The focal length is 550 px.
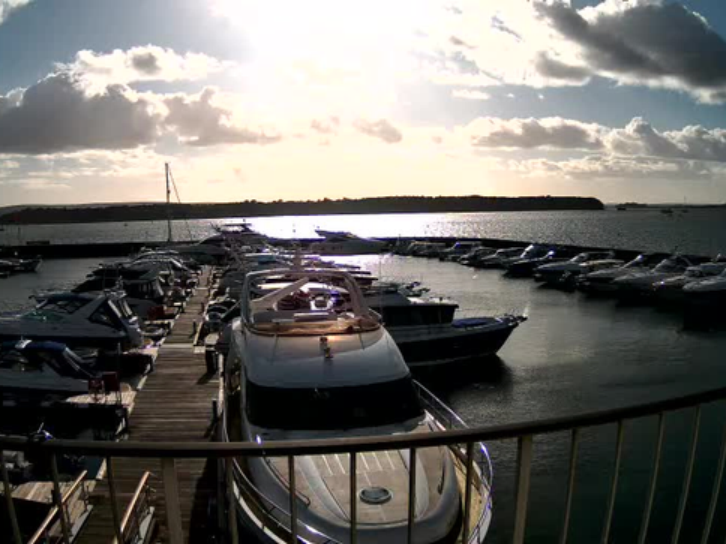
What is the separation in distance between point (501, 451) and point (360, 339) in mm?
8353

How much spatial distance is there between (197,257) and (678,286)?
39.3 meters

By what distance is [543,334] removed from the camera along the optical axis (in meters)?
29.9

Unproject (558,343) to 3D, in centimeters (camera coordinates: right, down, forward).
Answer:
(959, 355, 2797)

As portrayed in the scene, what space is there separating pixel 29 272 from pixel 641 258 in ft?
196

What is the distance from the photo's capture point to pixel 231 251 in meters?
47.0

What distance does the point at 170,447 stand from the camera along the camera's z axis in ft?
7.22

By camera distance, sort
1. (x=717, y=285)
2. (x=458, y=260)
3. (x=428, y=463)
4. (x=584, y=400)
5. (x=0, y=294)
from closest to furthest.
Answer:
1. (x=428, y=463)
2. (x=584, y=400)
3. (x=717, y=285)
4. (x=0, y=294)
5. (x=458, y=260)

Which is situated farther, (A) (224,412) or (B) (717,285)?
(B) (717,285)

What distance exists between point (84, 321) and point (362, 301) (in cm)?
1503

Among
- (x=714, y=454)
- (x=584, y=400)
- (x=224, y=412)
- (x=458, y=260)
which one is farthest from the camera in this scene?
(x=458, y=260)

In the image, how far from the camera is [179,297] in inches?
1302

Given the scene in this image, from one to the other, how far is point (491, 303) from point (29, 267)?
48422mm

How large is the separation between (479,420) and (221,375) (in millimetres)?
8297

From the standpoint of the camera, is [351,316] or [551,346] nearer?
[351,316]

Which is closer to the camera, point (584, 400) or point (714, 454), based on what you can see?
point (714, 454)

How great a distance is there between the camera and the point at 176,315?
28147mm

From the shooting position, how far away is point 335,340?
8.82 metres

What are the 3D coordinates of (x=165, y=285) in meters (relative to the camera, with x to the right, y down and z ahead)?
(-12.60, 0.87, 34.61)

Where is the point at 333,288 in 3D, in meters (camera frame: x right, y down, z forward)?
(-0.87, 0.49, 16.18)

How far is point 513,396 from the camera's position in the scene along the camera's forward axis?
20233 millimetres

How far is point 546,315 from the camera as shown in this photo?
3528 cm

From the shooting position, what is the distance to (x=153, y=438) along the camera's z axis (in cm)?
1220
